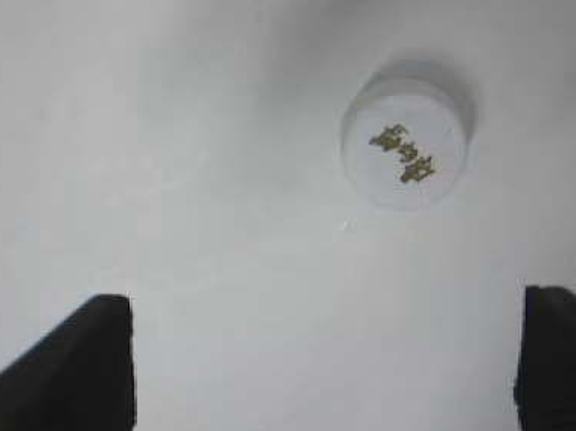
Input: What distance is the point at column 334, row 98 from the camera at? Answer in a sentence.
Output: The point at column 334, row 98 sits about 169 millimetres away.
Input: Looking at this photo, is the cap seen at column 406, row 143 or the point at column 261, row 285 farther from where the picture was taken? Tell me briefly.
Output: Probably the point at column 261, row 285.
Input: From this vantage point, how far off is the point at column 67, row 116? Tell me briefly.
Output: Maybe 178 millimetres.
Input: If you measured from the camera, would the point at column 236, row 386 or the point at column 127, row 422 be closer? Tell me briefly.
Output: Should be the point at column 127, row 422.
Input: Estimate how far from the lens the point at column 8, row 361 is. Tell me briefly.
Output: About 209 millimetres.
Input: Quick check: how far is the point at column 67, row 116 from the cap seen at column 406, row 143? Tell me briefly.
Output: 79 millimetres
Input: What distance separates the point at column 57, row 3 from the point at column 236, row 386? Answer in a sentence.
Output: I'd say 106 millimetres.
